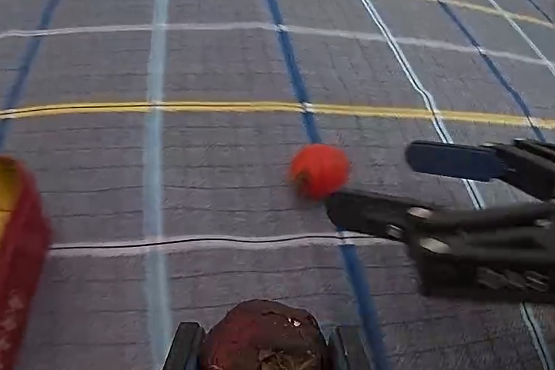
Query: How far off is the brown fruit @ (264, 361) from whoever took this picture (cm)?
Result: Roughly 10.2 centimeters from the viewpoint.
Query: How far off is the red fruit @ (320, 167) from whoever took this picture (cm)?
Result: Roughly 25.8 centimeters from the viewpoint.
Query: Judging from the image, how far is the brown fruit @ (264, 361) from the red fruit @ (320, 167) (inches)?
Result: Looks like 6.7 inches.
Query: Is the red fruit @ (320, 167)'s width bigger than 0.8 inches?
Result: yes
